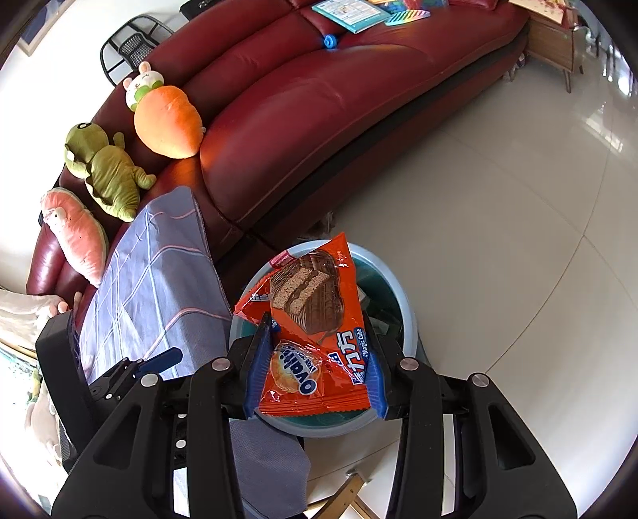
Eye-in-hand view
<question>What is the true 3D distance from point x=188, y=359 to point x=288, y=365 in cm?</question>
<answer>21.0 cm</answer>
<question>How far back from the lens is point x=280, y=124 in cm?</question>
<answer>51.7 cm</answer>
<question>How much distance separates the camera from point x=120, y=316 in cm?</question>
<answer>38.6 cm</answer>
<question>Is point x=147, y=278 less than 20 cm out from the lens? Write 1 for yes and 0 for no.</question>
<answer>0</answer>
